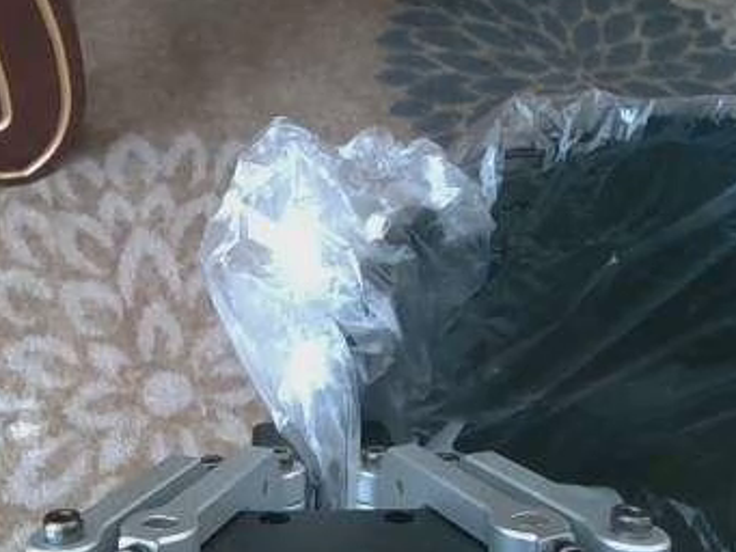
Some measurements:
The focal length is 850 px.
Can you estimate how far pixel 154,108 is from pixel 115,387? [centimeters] They're about 25.0 centimeters apart.
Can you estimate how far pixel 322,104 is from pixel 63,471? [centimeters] They're about 36.5 centimeters apart.
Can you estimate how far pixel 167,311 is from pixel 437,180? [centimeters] They're about 39.1 centimeters apart.
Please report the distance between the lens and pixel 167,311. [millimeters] About 562 millimeters.
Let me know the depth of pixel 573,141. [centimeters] Somewhere near 22.8 centimeters.
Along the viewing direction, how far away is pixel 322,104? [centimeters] Somewhere near 70.4 centimeters.
